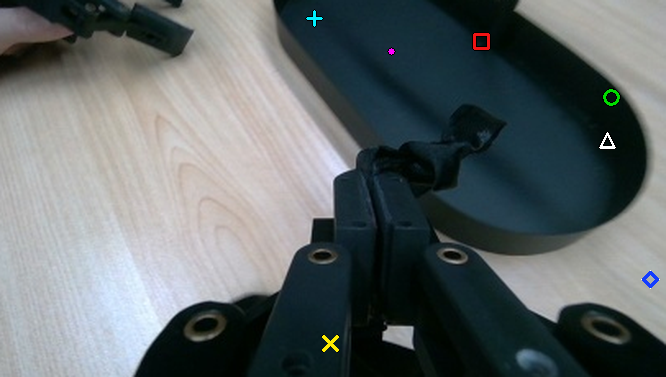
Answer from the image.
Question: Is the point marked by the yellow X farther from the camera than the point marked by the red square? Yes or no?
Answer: no

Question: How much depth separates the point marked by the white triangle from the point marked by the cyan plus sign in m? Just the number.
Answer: 0.071

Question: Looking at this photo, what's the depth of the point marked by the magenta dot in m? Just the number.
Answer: 0.277

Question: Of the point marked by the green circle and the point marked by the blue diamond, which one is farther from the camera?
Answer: point marked by the green circle

